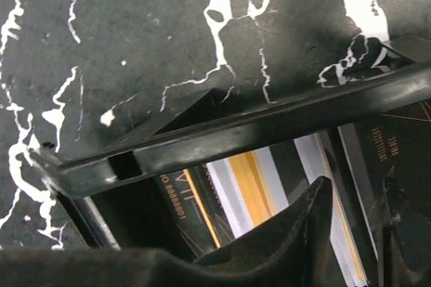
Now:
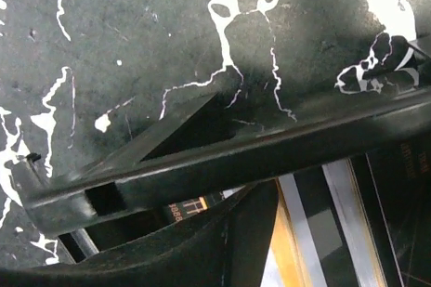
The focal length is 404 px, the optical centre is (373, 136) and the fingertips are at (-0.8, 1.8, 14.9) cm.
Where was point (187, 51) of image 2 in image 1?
[185, 52]
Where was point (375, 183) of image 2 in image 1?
[350, 163]
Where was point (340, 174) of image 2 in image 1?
[316, 157]
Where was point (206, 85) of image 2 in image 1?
[202, 83]
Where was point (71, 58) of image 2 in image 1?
[81, 59]
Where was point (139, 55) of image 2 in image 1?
[142, 56]
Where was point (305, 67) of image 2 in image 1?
[290, 65]
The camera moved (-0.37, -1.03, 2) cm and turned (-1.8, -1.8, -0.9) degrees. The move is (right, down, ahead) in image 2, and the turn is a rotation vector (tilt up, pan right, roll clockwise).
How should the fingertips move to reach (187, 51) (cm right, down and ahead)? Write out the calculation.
Same point in image 1: (185, 52)
Lens distortion: small
With the camera's turn undone = (185, 52) rotated by (1.8, 1.8, 0.9) degrees = (200, 37)
Parallax in y = 37 − 51 = -14 px
Pixels from centre = 37 − 136 = -99 px
Depth = (focal length × move down − pixels from centre × move ahead) / parallax = (404 × (-1.03) − (-99) × 2) / (-14) = (-416.12 − (-198)) / (-14) = -218.12 / (-14) = 15.6 cm
Right of the camera = (x − centre x) × depth / focal length = (187 − 373) × 15.6 / 404 = -7.2 cm
Down from the camera = (y − centre y) × depth / focal length = (51 − 136) × 15.6 / 404 = -3.3 cm
Offset = (right, down, depth) − fingertips = (-7.2, -3.3, 15.6) − (-0.8, 1.8, 14.9) = (-6.4, -5.1, 0.7) cm
If I closed now, would that point be between the fingertips? no
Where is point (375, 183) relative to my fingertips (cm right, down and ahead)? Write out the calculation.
Same point in image 1: (350, 163)
Lens distortion: small
With the camera's turn undone = (350, 163) rotated by (1.8, 1.8, 0.9) degrees = (362, 150)
Parallax in y = 150 − 183 = -33 px
Pixels from centre = 150 − 136 = 14 px
Depth = (focal length × move down − pixels from centre × move ahead) / parallax = (404 × (-1.03) − 14 × 2) / (-33) = (-416.12 − 28) / (-33) = -444.12 / (-33) = 13.5 cm
Right of the camera = (x − centre x) × depth / focal length = (375 − 373) × 13.5 / 404 = 0.1 cm
Down from the camera = (y − centre y) × depth / focal length = (183 − 136) × 13.5 / 404 = 1.6 cm
Offset = (right, down, depth) − fingertips = (0.1, 1.6, 13.5) − (-0.8, 1.8, 14.9) = (0.9, -0.2, -1.4) cm
If I closed now, would that point be between the fingertips? maybe
